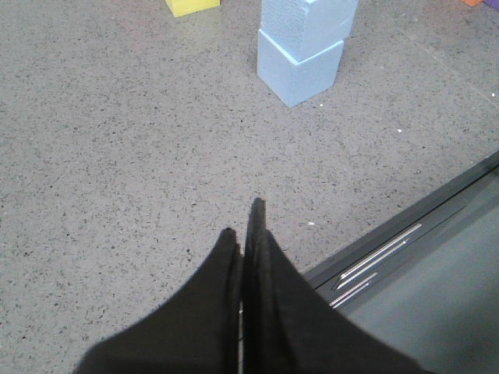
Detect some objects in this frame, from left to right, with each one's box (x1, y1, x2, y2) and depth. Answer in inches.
1. light blue block: [257, 30, 344, 107], 14.1 in
2. light blue block: [261, 0, 358, 61], 12.3 in

